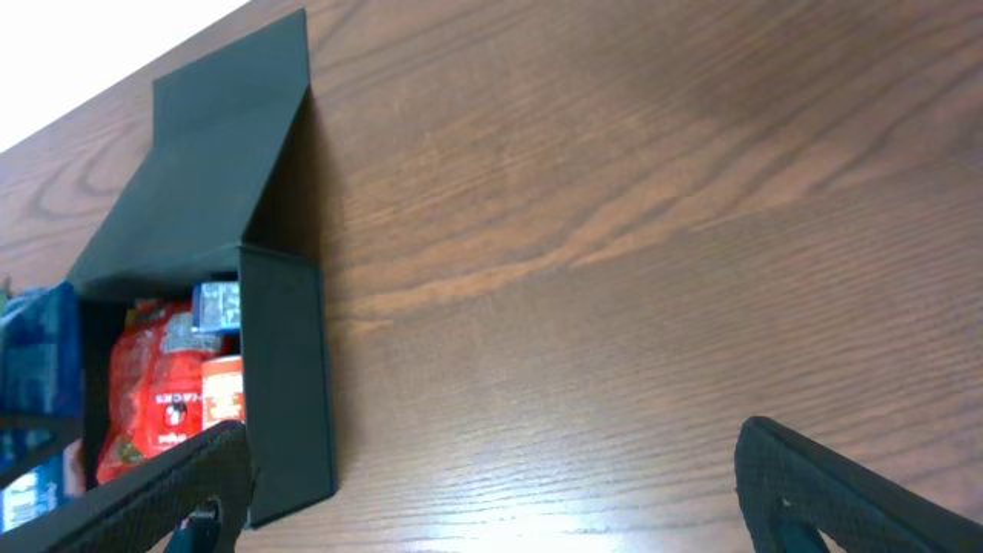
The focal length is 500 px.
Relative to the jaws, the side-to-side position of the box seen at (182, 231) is 233 mm left.
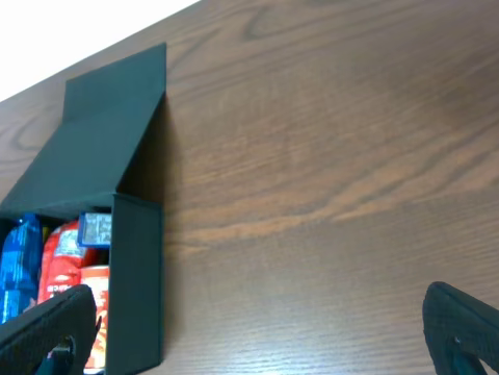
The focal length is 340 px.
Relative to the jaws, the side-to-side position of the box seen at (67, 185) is 222 mm left.
